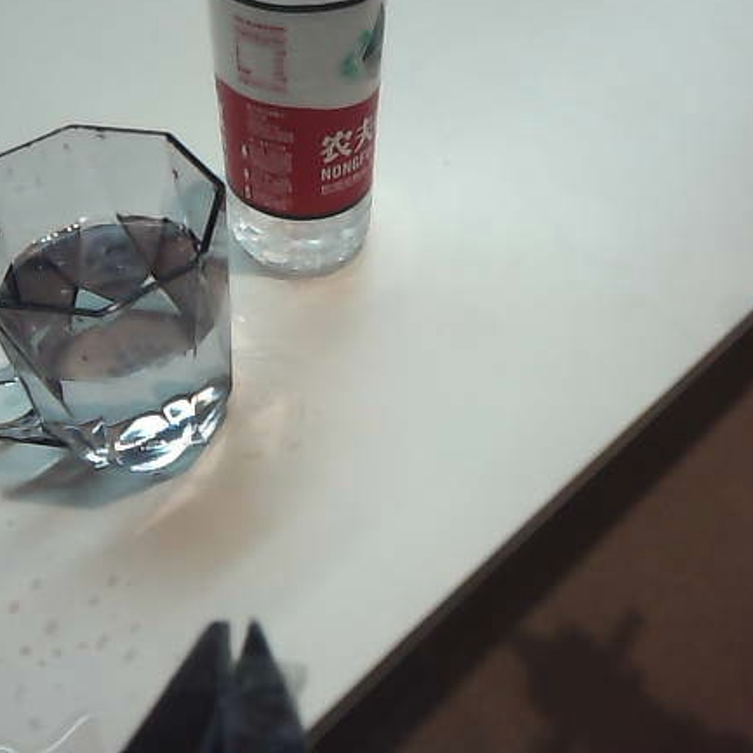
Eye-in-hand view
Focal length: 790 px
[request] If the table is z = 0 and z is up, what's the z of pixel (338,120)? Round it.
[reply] It's 7 cm up.
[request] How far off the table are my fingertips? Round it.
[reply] I'd estimate 16 cm.
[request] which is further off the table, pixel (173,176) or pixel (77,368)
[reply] It's pixel (173,176).
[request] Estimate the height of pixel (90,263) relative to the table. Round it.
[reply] Its height is 6 cm.
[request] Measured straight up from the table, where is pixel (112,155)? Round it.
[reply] It's 10 cm up.
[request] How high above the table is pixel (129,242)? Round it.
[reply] Its height is 7 cm.
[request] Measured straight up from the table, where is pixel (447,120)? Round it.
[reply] Its height is 0 cm.
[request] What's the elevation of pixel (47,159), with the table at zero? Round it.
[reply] Its height is 10 cm.
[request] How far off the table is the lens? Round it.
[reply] The camera is at 26 cm.
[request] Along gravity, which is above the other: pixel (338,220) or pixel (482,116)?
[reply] It's pixel (338,220).
